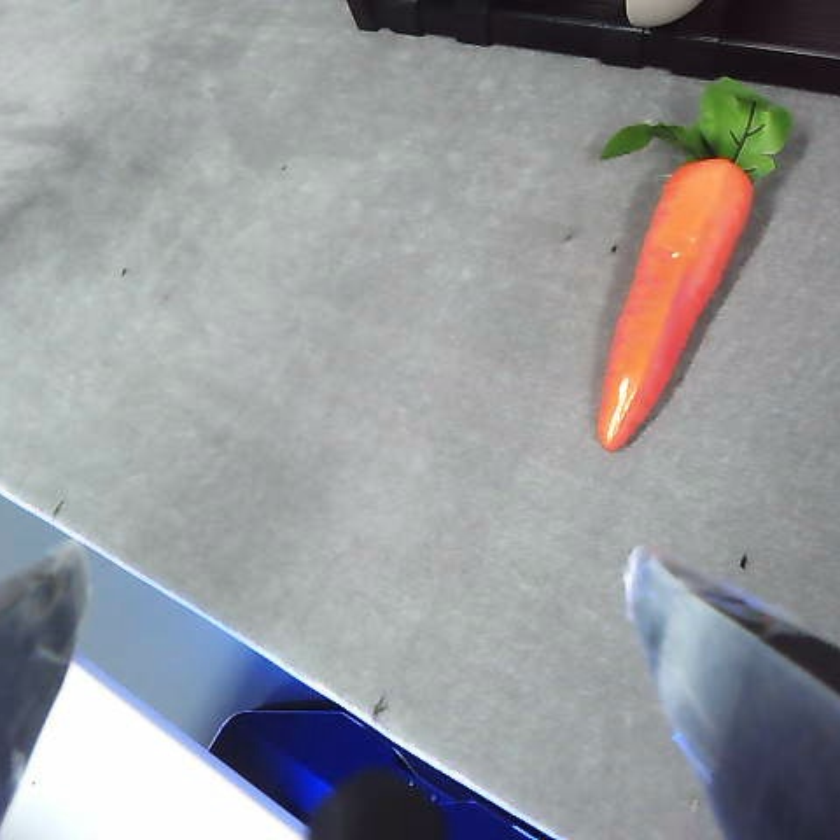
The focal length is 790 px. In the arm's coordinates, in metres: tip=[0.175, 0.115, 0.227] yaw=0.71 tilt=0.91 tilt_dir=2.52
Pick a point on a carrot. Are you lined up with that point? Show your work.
Carrot: at (674, 298)
Where the gripper would land, going straight down: (516, 736)
Error right in the picture ≈ 0.088 m
Error up in the picture ≈ 0.173 m
Picture right, in the arm's axes = (cos(yaw), sin(yaw)) = (cos(0.71), sin(0.71)) = (0.758, 0.652)
Picture up, in the arm's axes = (-sin(yaw), cos(yaw)) = (-0.652, 0.758)
Move = error right × picture right + error up × picture up = 0.088 × (0.758, 0.652) + 0.173 × (-0.652, 0.758) = (-0.046, 0.189) m
Goal = tip + move = (0.175, 0.115) + (-0.046, 0.189) = (0.129, 0.304) m
Distance to move = √((-0.046)² + 0.189²) = 0.195 m
Lined up (within 0.02 m)? 0.195 ≥ 0.02, so no
